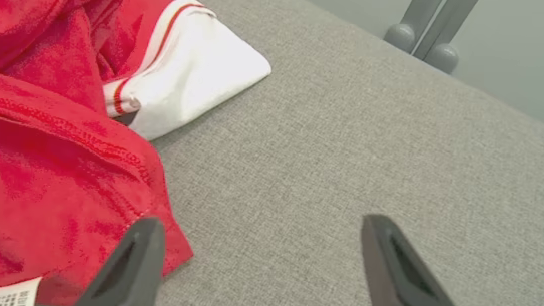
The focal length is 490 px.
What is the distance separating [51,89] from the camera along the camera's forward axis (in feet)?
0.75

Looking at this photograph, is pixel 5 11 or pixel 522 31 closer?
pixel 5 11

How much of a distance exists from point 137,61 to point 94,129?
6.4cm

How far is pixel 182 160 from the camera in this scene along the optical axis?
275 mm

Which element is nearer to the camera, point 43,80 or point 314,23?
point 43,80

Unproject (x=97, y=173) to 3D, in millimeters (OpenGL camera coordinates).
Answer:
(-77, -9, -214)

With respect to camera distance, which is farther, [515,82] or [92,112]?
[515,82]

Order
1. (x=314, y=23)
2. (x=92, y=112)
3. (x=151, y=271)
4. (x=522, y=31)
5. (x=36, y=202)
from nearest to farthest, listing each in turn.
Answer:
(x=151, y=271), (x=36, y=202), (x=92, y=112), (x=314, y=23), (x=522, y=31)

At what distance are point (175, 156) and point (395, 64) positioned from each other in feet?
0.72

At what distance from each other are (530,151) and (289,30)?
20.5 cm

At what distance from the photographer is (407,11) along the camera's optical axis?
2.310 ft

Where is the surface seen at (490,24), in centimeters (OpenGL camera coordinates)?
(28.4, 16.6, -67.1)

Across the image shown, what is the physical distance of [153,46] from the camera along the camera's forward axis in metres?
0.28

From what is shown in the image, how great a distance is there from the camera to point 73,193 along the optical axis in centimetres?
21.2

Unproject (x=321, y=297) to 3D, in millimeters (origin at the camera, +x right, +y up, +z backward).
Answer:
(25, -72, -244)

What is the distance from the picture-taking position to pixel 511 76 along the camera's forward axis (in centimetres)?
70.1

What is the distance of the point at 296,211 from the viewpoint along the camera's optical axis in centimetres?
27.4

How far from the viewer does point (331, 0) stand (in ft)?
2.42

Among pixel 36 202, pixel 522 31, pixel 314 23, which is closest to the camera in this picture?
pixel 36 202

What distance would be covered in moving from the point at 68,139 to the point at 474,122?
30.0 cm

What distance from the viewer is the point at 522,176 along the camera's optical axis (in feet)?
1.17

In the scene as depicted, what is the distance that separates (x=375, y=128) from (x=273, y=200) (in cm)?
10.4

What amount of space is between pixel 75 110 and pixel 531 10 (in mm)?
606
